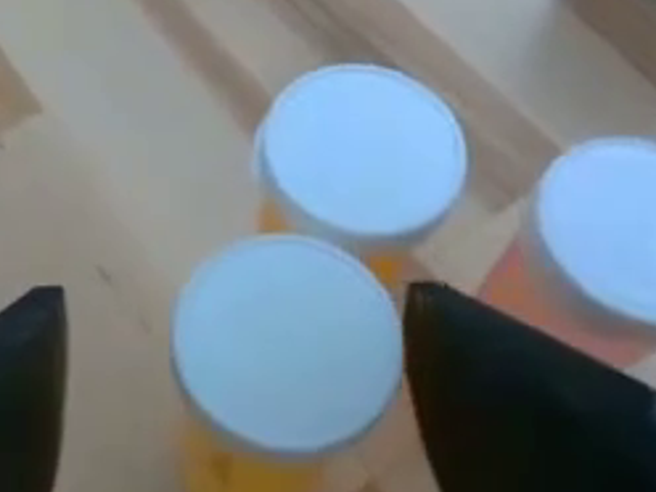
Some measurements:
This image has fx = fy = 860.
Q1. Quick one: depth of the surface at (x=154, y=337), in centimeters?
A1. 15.9 centimeters.

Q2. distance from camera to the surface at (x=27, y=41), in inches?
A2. 7.3 inches.

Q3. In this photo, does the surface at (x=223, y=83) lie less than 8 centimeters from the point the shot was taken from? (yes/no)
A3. No.

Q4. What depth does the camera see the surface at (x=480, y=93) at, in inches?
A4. 7.8 inches.

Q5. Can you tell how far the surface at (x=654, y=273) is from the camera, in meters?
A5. 0.110 meters.

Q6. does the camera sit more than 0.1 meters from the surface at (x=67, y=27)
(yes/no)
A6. Yes.

